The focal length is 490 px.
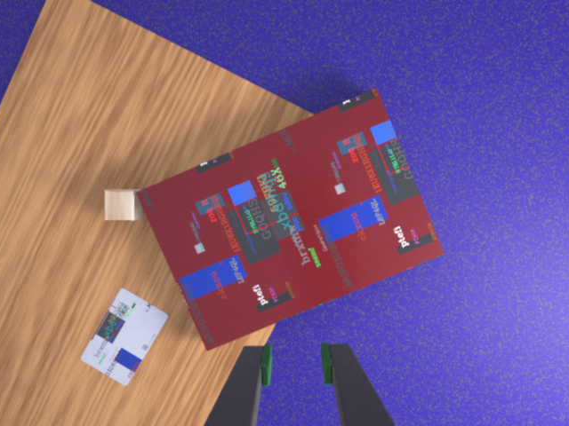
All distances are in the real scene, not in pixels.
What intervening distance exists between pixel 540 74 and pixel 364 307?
0.27 meters

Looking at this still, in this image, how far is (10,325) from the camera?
1.618 feet

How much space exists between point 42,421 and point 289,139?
1.240ft

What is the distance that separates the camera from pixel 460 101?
1.514ft

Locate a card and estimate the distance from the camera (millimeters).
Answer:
(124, 336), 489 millimeters

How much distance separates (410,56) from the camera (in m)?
0.46

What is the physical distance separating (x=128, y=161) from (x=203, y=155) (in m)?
0.07

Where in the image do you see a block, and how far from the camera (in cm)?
[122,205], 45.1 cm

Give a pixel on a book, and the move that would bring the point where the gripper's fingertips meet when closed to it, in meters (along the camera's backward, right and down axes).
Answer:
(291, 220), offset (-0.294, 0.002, -0.036)

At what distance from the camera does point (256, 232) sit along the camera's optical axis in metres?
0.45

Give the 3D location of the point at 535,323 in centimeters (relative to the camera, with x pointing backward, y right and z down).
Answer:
(-47.7, 24.3, 10.7)

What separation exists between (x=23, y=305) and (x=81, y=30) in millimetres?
275

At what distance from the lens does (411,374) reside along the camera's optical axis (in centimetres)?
48.5

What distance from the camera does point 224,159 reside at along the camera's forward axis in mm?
443

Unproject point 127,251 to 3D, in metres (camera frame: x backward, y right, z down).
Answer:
(-0.483, -0.153, 0.038)

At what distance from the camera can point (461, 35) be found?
1.498ft

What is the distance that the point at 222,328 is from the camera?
17.95 inches
